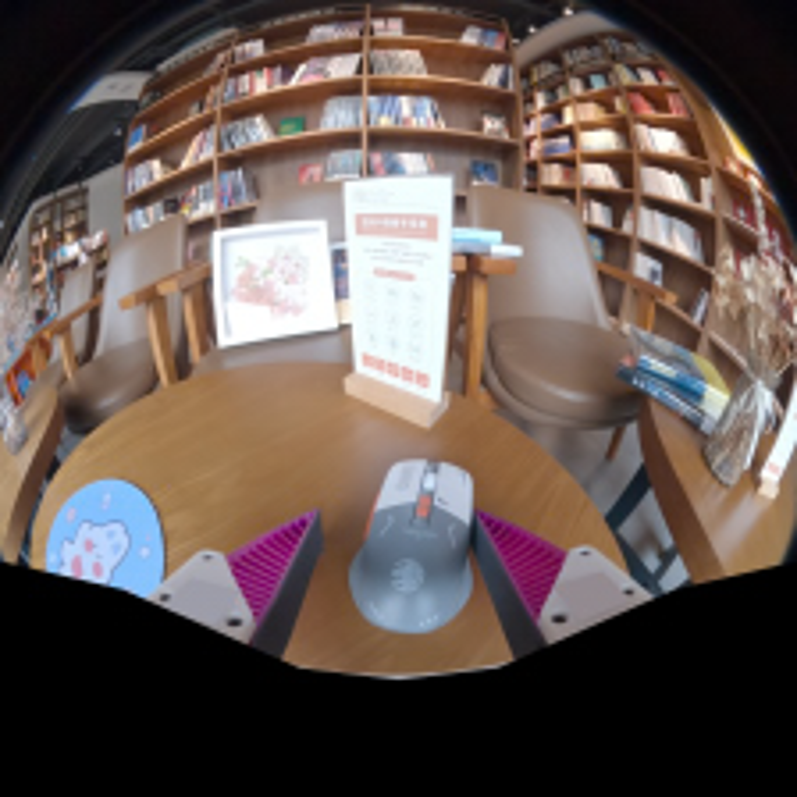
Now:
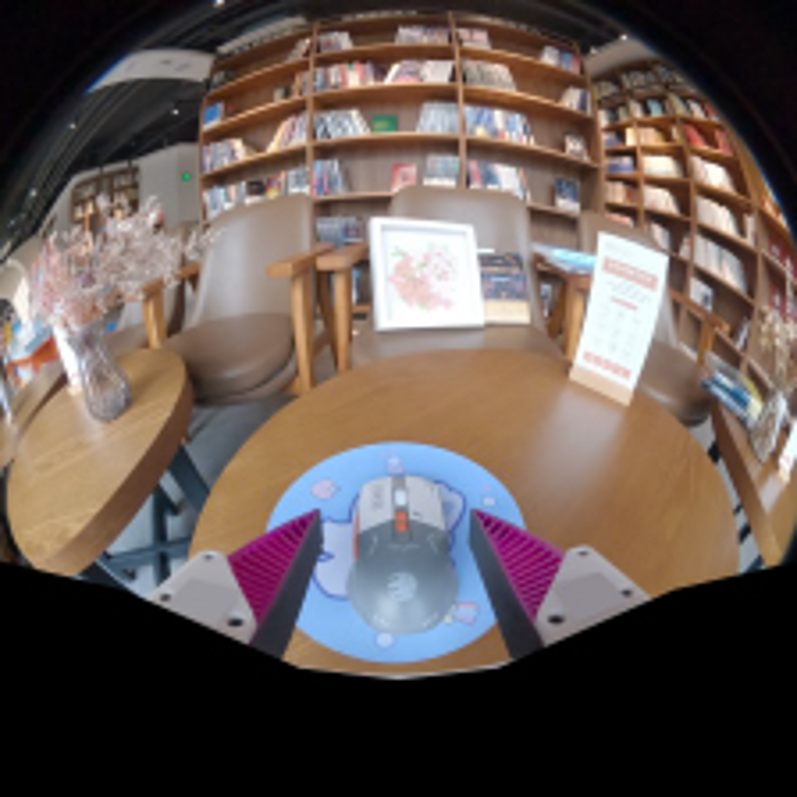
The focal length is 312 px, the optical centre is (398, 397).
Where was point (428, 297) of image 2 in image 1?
[274, 305]
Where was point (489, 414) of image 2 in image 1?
[203, 450]
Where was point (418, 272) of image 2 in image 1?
[261, 280]
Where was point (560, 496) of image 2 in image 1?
hidden
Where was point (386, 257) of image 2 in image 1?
[228, 270]
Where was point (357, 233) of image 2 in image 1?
hidden
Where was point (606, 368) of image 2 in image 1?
[393, 373]
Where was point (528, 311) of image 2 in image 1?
hidden
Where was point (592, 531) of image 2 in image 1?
hidden
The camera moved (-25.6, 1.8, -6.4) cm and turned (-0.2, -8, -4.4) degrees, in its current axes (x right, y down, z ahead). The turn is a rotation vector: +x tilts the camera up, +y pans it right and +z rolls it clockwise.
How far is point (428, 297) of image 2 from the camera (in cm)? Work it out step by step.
Same point in image 1: (274, 305)
Lens distortion: too large to triangulate
Depth ≈ 75.8 cm
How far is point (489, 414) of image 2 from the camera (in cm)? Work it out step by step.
Same point in image 1: (203, 450)
Lens distortion: too large to triangulate
Depth ≈ 34.1 cm
